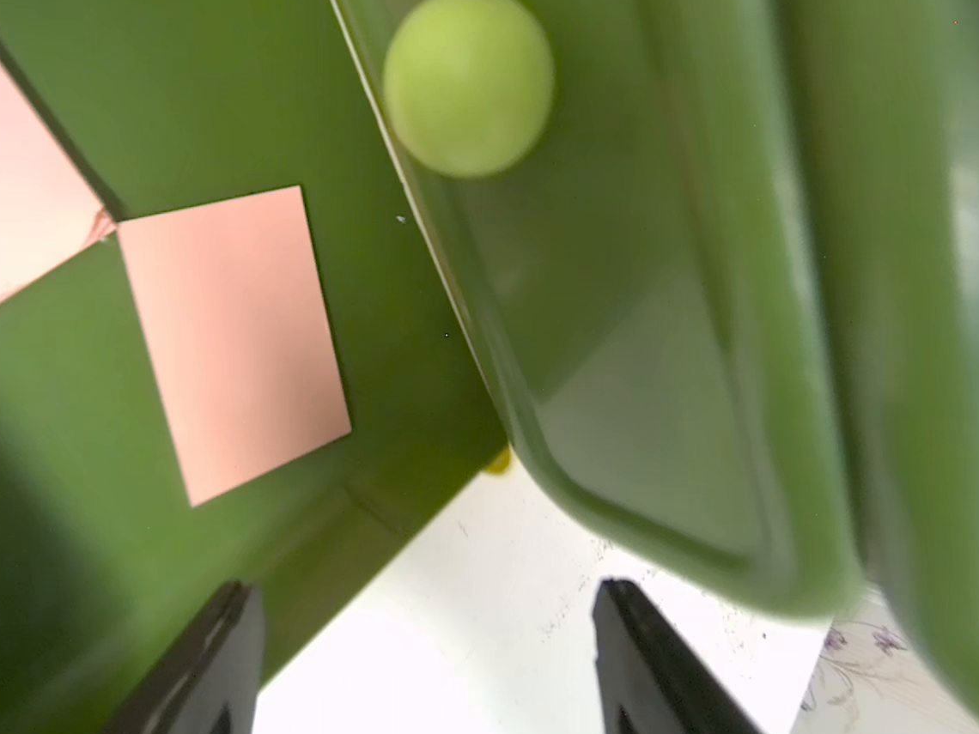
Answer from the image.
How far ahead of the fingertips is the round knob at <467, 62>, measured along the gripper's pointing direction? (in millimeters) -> Approximately 17 mm
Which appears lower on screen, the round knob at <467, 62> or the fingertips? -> The fingertips
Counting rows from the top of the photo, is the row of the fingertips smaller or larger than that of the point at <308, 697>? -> Smaller
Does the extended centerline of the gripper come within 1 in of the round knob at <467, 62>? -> No
